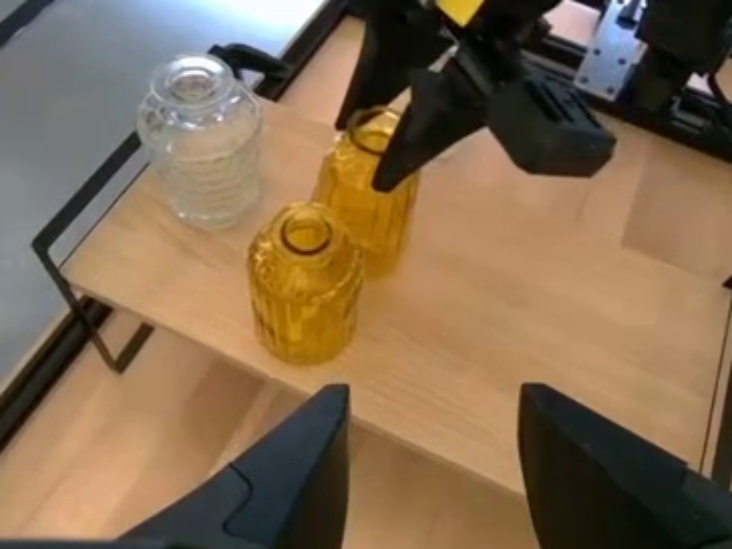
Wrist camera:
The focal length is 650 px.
Question: How far is the surface at 318,489 from me, looking through this camera?
Options: 18 mm | 37 mm | 73 mm
Answer: 73 mm

Question: What's nearer the camera in this picture, the surface at 93,41 or the surface at 204,489?
Options: the surface at 204,489 | the surface at 93,41
Answer: the surface at 204,489

Question: Which is at a greater distance from the camera, the surface at 638,9 or the surface at 439,135?
Options: the surface at 439,135 | the surface at 638,9
Answer: the surface at 638,9

Question: Distance of the surface at 67,421 from camera < 300 mm?
Options: No | Yes
Answer: No

